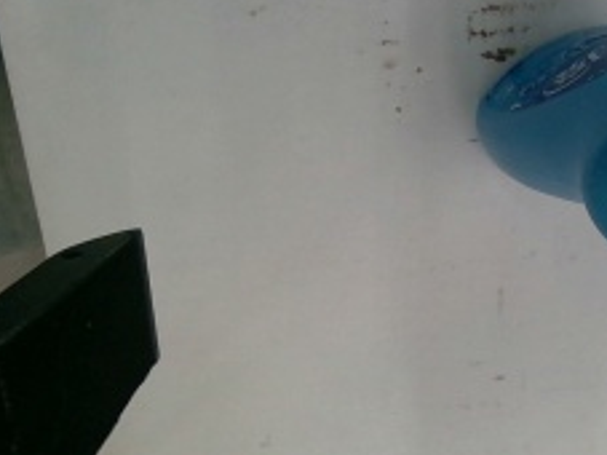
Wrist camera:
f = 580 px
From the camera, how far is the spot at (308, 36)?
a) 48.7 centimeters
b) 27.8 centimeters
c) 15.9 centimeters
b) 27.8 centimeters

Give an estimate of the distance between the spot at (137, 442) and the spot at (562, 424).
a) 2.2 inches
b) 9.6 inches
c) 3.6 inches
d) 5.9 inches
b) 9.6 inches

